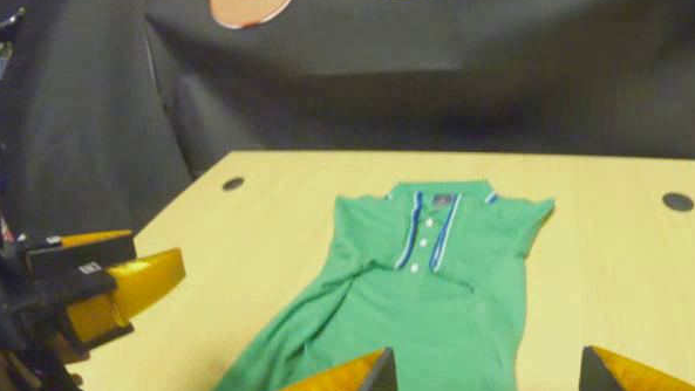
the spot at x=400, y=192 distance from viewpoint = 61.8 cm.
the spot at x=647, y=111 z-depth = 49.8 cm.
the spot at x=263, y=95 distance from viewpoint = 92.0 cm.
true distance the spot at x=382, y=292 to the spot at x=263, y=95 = 68.4 cm.
